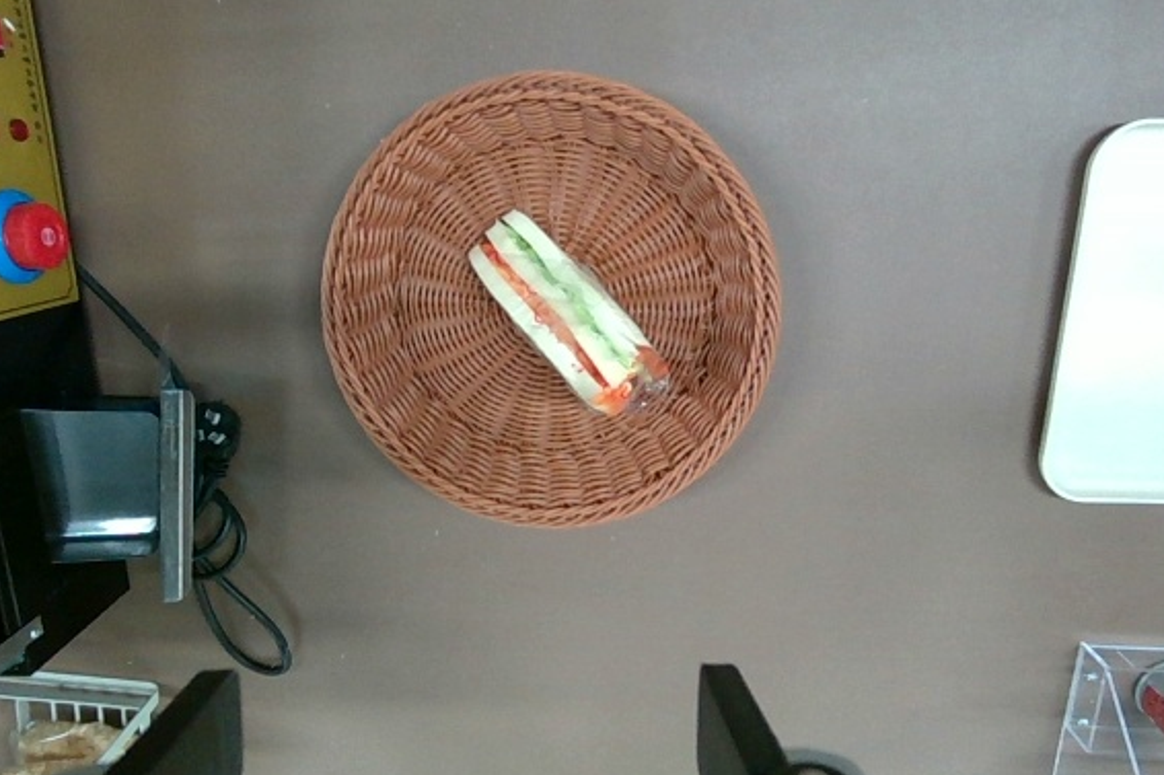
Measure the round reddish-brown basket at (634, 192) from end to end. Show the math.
Physical size ≈ 28.7 cm
Endpoints: (323, 299), (778, 299)
Size in pixels = 778 - 323 = 455 px
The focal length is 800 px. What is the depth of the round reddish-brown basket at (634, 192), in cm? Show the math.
Distance from the camera = focal length * physical size / size in pixels = 800 * 28.7 / 455 = 50.5 cm
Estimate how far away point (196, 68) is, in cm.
53.2
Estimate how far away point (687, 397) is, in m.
0.55
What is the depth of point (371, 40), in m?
0.52
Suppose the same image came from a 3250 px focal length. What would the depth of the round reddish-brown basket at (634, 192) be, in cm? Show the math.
Distance from the camera = focal length * physical size / size in pixels = 3250 * 28.7 / 455 = 205.0 cm
